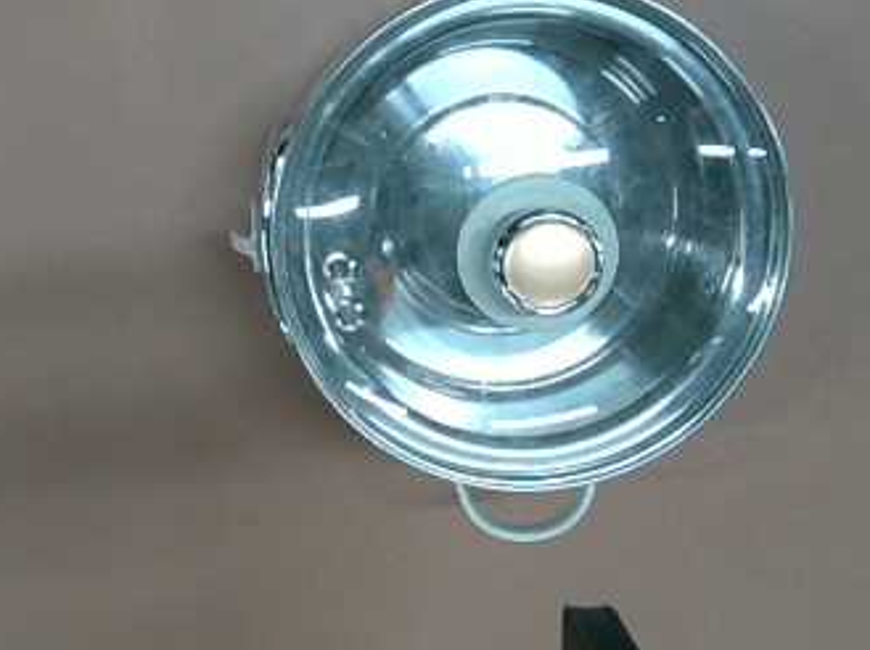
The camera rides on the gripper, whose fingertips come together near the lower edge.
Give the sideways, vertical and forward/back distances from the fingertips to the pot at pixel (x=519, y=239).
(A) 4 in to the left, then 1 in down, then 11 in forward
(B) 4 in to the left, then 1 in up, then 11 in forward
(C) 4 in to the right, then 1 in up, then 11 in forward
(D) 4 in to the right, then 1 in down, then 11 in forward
C
